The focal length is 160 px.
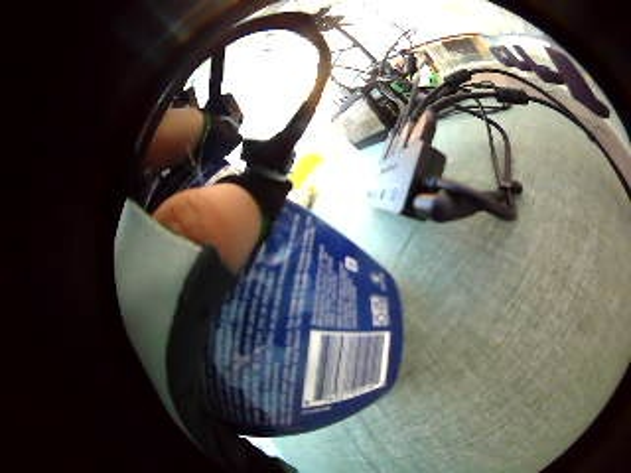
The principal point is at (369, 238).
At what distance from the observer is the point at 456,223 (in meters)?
0.083
